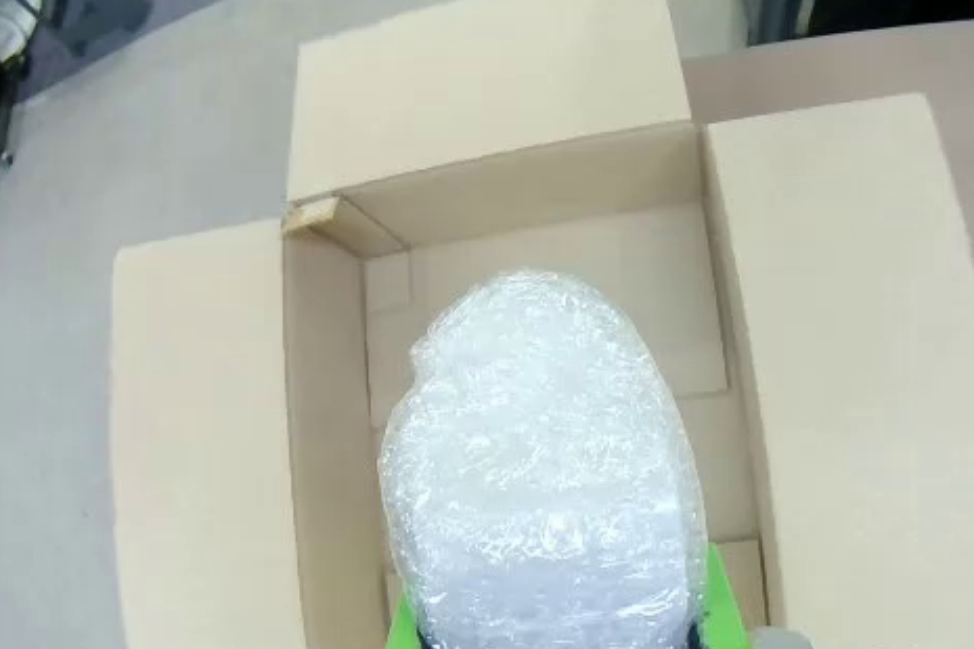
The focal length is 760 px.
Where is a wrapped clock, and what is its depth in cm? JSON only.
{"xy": [549, 499], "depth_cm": 12.1}
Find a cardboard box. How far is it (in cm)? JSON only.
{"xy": [325, 398], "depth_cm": 46.2}
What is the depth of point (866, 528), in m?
0.326
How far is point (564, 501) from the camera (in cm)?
12.0
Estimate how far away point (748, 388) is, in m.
0.382
